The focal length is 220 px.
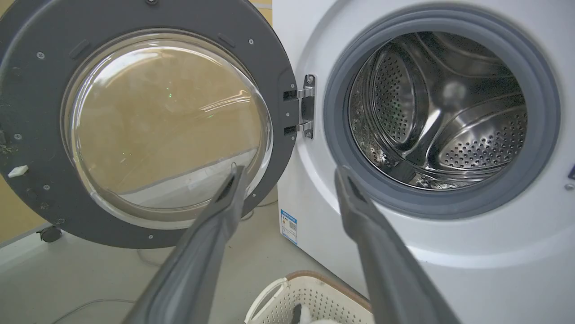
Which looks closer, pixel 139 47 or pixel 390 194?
pixel 139 47

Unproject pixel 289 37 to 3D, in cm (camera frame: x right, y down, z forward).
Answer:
(0.5, -25.2, 44.7)

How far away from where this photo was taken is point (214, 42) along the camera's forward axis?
331mm

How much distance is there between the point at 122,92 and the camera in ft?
0.963

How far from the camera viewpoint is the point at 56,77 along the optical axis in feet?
0.835

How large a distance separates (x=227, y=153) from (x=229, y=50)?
16.9cm

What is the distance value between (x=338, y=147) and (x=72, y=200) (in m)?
0.467

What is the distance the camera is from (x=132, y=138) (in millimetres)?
321

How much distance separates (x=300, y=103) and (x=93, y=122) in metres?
0.351

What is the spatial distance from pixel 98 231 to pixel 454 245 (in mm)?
597

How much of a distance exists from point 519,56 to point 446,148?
1.582 ft

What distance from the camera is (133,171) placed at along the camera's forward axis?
13.34 inches

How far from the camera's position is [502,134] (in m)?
0.563

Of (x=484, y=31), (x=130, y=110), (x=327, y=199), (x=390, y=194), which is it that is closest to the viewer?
(x=484, y=31)

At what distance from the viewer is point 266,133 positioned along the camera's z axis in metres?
0.397

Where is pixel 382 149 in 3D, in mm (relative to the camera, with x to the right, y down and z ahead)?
(330, -41, 761)

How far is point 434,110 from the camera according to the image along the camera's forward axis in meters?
0.643

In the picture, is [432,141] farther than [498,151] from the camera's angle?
Yes

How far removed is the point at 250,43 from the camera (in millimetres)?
359

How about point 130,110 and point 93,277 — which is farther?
point 93,277

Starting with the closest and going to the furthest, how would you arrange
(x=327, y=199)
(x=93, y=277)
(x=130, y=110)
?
(x=130, y=110)
(x=327, y=199)
(x=93, y=277)

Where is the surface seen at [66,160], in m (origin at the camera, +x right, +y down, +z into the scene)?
(-0.304, 0.000, 0.293)

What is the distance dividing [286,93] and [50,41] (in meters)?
0.343
